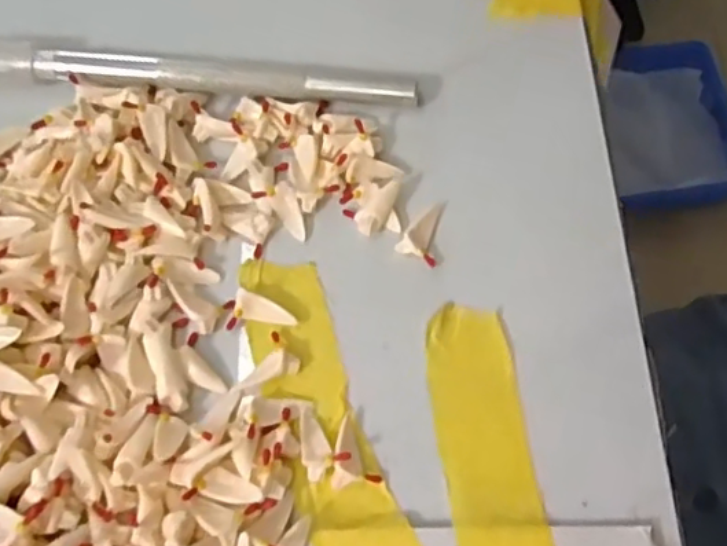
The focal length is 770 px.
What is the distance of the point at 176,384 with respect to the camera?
0.177 m

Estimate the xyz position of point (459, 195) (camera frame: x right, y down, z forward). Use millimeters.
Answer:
(25, -20, 197)

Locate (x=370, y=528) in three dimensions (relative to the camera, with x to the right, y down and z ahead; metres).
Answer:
(0.002, 0.055, 0.164)

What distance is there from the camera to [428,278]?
0.187m

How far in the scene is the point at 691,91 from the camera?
1.026 metres

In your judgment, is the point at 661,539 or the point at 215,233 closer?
the point at 661,539

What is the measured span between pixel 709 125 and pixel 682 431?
826mm

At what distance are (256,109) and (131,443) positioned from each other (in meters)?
0.091

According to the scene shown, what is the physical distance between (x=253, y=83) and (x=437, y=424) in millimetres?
102

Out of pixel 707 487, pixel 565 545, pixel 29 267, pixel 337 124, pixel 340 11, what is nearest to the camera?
pixel 565 545

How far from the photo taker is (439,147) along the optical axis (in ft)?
0.666

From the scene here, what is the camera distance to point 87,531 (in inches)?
6.38

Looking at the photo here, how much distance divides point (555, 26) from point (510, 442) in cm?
11.9

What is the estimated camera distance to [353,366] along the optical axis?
18.0 centimetres

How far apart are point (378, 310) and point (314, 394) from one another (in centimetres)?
2.5

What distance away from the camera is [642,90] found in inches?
40.96

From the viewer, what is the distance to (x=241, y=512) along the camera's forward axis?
161mm

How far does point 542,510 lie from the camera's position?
0.537ft

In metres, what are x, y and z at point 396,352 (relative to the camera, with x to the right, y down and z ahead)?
(0.008, 0.019, 0.181)

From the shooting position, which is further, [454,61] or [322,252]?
[454,61]

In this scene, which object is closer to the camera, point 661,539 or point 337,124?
point 661,539

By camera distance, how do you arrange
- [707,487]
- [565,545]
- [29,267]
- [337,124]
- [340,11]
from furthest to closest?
[707,487] > [340,11] > [337,124] > [29,267] > [565,545]

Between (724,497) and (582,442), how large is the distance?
0.505ft
